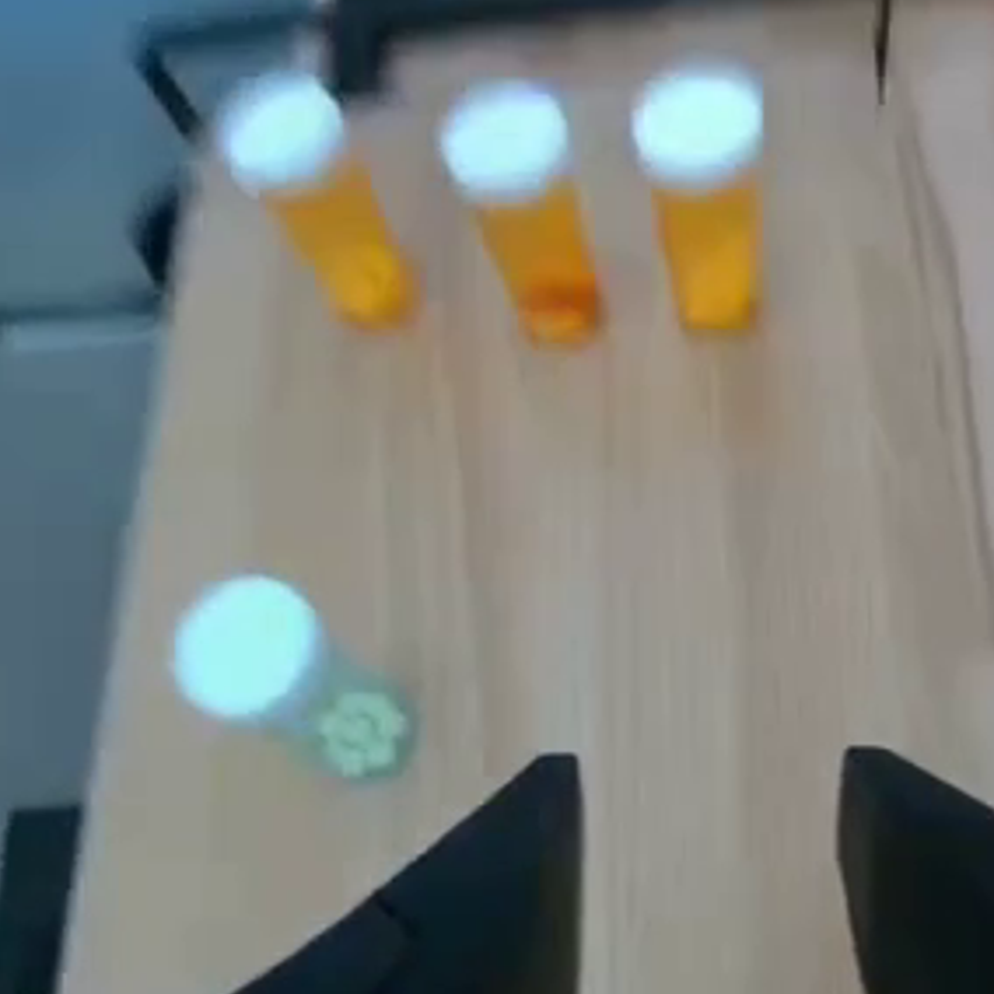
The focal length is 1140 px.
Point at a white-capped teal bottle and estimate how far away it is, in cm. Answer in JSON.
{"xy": [264, 670], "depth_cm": 19.7}
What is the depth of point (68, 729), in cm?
134.3
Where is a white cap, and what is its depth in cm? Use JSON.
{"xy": [701, 110], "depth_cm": 22.6}
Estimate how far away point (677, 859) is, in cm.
23.3
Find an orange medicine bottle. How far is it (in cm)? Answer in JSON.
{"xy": [288, 155], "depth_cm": 24.3}
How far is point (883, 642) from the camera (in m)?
0.244
